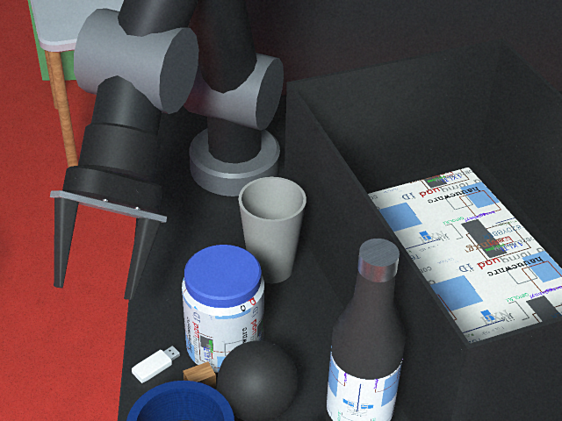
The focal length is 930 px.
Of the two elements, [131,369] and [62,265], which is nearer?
[62,265]

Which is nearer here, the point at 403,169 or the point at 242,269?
the point at 242,269

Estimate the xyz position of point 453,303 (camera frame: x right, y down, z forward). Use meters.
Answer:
(0.166, 0.090, 0.896)

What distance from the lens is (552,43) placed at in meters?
1.325

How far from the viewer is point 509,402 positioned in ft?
2.595

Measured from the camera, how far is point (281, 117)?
121.3 cm

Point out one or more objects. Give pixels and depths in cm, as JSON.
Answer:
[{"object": "USB stick", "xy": [154, 364], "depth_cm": 89.9}, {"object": "cup", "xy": [272, 233], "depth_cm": 93.2}]

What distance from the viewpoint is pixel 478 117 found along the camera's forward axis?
1.108m

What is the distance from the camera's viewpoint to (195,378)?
871mm

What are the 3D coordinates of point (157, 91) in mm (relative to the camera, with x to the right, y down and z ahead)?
(-112, -108, 844)

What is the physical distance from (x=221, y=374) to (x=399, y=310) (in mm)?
168

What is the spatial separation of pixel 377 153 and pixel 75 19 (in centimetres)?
140.1

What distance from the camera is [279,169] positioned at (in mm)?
1133

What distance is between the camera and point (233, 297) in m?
0.832

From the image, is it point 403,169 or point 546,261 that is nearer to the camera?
point 546,261

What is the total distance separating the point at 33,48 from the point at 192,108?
7.012ft

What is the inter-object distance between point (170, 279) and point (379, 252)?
1.156 feet

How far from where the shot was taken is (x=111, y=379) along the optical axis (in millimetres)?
2044
